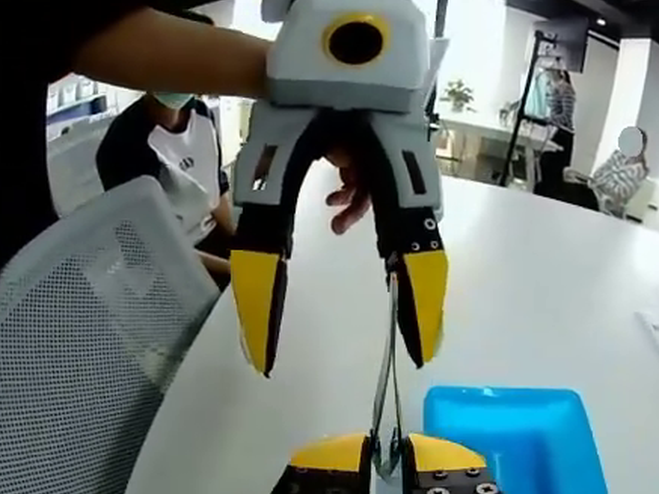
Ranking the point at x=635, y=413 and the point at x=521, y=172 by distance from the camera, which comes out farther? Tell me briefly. That's the point at x=521, y=172.
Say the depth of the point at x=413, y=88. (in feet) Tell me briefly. Roughly 0.5 ft.
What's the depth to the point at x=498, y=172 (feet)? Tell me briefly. Maybe 8.0 ft.
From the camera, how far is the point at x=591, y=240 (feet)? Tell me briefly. 1.6 ft or so.
